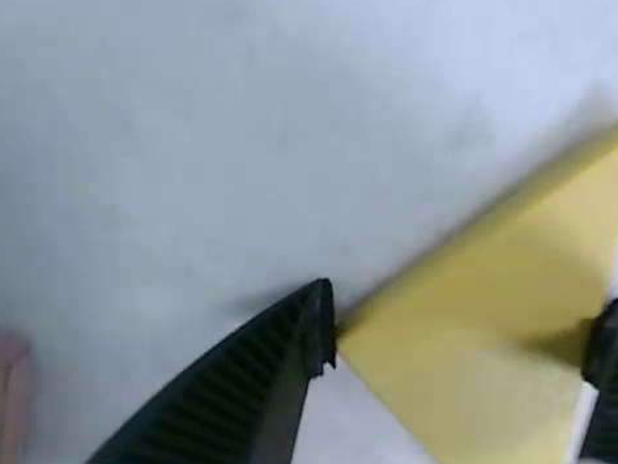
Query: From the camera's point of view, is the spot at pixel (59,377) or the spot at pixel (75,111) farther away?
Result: the spot at pixel (59,377)
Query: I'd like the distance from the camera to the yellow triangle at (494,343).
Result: 11.5 centimetres
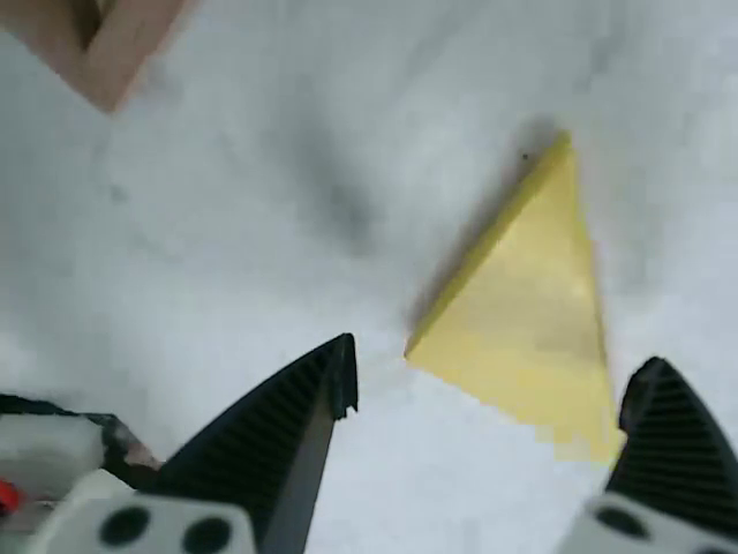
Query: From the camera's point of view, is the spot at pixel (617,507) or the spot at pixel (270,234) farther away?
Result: the spot at pixel (270,234)
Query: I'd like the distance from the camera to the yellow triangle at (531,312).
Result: 12.8 centimetres
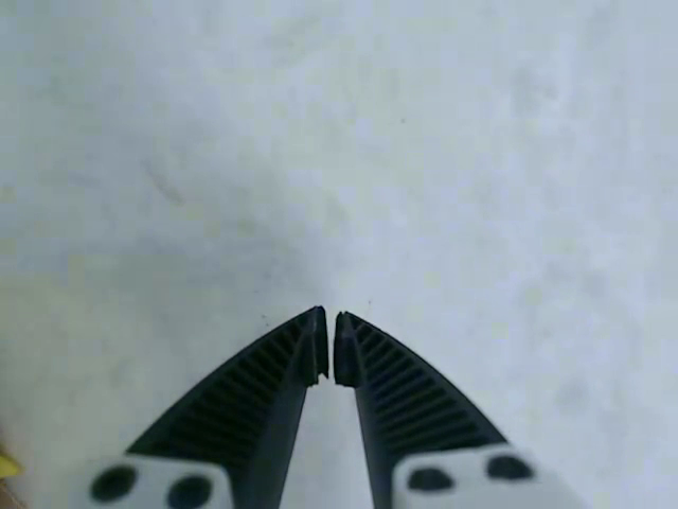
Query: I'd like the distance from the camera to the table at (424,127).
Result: 12.3 centimetres
